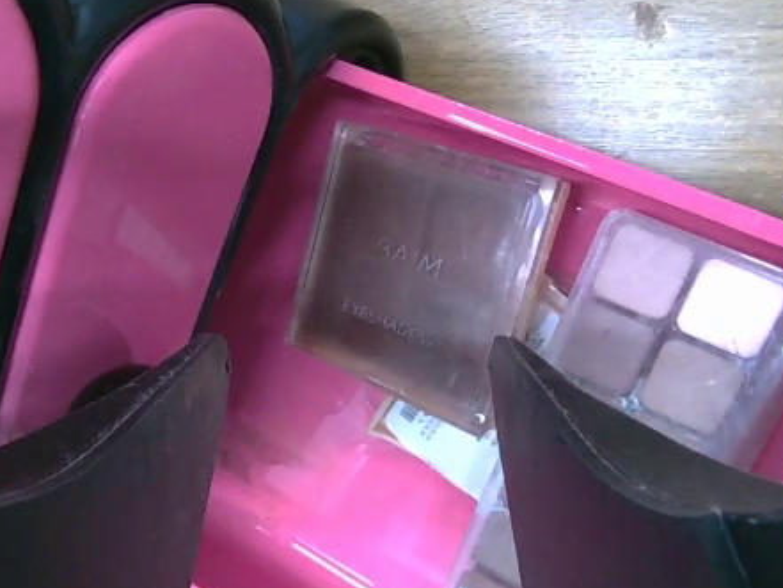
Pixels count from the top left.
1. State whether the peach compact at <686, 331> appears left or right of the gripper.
To center on the peach compact at <686, 331>, the arm must translate right.
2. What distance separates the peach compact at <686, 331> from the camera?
The peach compact at <686, 331> lies at roughly 160 mm from the camera.
